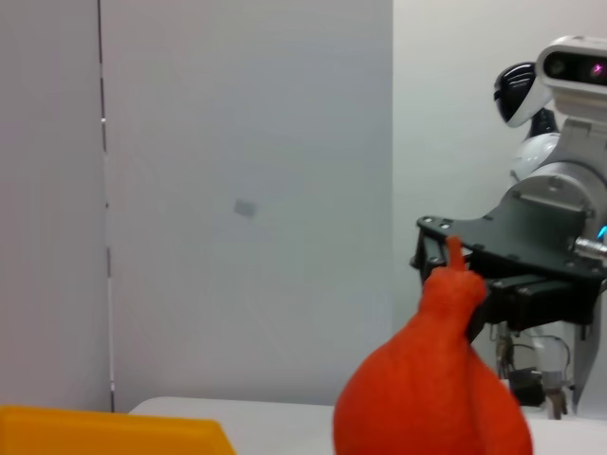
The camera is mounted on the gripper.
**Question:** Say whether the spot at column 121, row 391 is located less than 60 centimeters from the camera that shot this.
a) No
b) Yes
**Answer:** a

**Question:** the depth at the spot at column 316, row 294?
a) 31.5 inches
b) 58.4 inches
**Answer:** a

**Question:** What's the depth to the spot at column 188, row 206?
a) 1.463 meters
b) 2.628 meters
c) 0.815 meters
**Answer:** c

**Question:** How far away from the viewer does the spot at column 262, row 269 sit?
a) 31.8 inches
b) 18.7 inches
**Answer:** a

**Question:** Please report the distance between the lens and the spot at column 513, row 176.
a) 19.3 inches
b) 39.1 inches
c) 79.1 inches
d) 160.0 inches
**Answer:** c

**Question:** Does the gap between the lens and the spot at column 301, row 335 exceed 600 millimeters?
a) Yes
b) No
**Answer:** a

